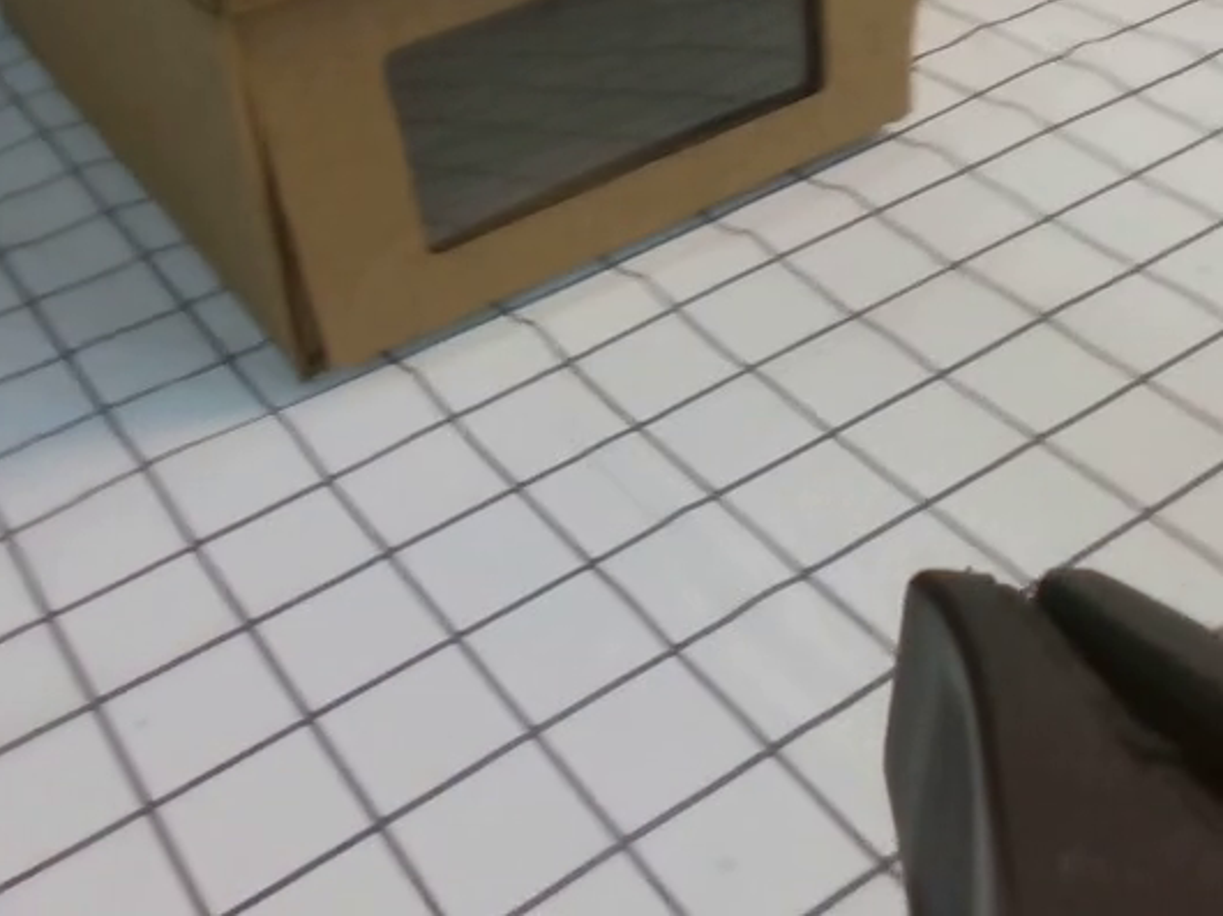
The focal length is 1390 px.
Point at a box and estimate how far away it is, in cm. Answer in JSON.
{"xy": [416, 118], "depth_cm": 44.1}
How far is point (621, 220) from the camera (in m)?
0.51
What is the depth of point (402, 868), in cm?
34.3
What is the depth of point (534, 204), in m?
0.48
